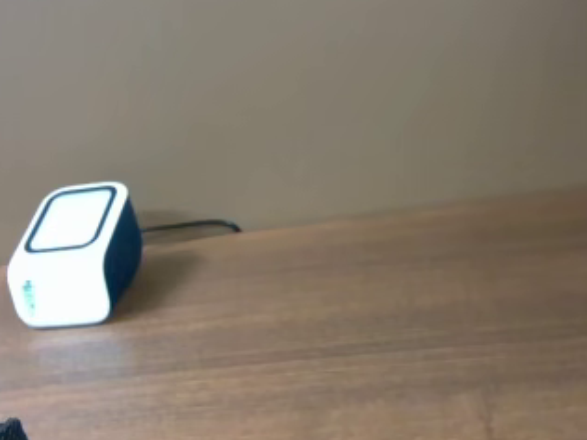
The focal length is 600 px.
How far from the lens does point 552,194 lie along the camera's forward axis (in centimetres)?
60.7

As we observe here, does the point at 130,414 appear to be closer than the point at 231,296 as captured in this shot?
Yes

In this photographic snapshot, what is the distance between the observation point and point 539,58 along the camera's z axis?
0.56 meters

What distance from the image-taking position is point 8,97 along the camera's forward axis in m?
0.61

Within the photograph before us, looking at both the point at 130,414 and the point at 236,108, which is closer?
the point at 130,414

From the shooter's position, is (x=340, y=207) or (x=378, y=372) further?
(x=340, y=207)

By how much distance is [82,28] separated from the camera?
0.57 meters

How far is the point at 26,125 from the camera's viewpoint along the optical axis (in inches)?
24.29

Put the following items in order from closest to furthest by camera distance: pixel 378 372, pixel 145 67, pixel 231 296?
pixel 378 372 → pixel 231 296 → pixel 145 67

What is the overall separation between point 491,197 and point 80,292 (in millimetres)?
409

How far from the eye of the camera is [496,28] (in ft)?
1.80

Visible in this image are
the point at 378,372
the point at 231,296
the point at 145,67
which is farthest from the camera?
the point at 145,67

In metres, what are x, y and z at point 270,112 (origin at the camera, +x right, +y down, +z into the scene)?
(-0.022, -0.105, 0.596)

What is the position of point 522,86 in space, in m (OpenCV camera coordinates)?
(0.221, -0.128, 0.571)

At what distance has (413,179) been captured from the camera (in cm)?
61.7

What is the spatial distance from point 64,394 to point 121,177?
0.857 feet

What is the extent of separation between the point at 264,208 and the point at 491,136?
9.55 inches

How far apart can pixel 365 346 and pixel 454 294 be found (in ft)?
0.30

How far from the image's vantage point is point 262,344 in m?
0.45

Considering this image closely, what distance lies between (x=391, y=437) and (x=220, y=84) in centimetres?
37.6

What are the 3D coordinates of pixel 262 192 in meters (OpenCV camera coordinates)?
(-0.031, -0.029, 0.633)

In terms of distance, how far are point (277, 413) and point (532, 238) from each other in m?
0.29

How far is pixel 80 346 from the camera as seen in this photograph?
1.624 ft
